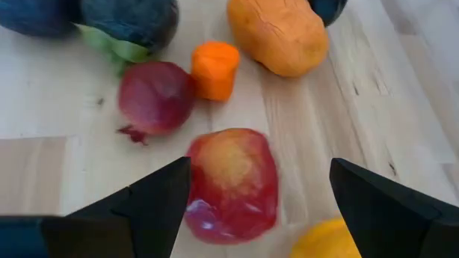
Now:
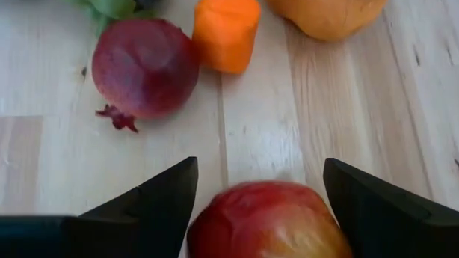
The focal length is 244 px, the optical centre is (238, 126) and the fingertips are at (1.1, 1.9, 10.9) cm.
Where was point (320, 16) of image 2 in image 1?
[281, 60]
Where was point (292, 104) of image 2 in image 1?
[265, 124]
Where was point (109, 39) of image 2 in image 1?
[133, 75]
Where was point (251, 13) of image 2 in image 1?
[233, 58]
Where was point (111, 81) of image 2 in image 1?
[135, 105]
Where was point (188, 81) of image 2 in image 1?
[188, 107]
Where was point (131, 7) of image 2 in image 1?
[144, 53]
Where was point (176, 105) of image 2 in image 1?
[178, 125]
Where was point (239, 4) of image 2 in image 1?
[225, 52]
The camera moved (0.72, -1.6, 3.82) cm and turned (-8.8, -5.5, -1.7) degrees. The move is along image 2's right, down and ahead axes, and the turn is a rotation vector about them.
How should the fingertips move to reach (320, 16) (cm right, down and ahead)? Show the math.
Match in image 1: (281, 60)
Lens distortion: small
Without the rotation = (281, 60) rotated by (8.8, 5.5, 1.7) degrees = (312, 17)
Disparity in x = 312 − 320 = -8 px, too small to triangulate
Depth ≈ 13.1 cm
Right of the camera = (x − centre x) × depth ÷ focal length = (320 − 238) × 13.1 ÷ 244 = 4.4 cm
Down from the camera = (y − centre y) × depth ÷ focal length = (16 − 126) × 13.1 ÷ 244 = -5.9 cm
Offset = (right, down, depth) − fingertips = (4.4, -5.9, 13.1) − (1.1, 1.9, 10.9) = (3.3, -7.8, 2.2) cm
Between the fingers? no
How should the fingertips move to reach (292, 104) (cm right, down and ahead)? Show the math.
Match in image 1: (265, 124)
Lens distortion: small
Without the rotation = (265, 124) rotated by (8.8, 5.5, 1.7) degrees = (290, 87)
Disparity in y = 87 − 104 = -17 px
Pixels from centre = 87 − 126 = -39 px
Depth = (focal length × move down − pixels from centre × move ahead) ÷ disparity = (244 × (-1.6) − (-39) × 3.82) ÷ (-17) = (-390.4 − (-148.98)) ÷ (-17) = -241.42 ÷ (-17) = 14.2 cm
Right of the camera = (x − centre x) × depth ÷ focal length = (292 − 238) × 14.2 ÷ 244 = 3.1 cm
Down from the camera = (y − centre y) × depth ÷ focal length = (104 − 126) × 14.2 ÷ 244 = -1.3 cm
Offset = (right, down, depth) − fingertips = (3.1, -1.3, 14.2) − (1.1, 1.9, 10.9) = (2.0, -3.2, 3.3) cm
Between the fingers? no
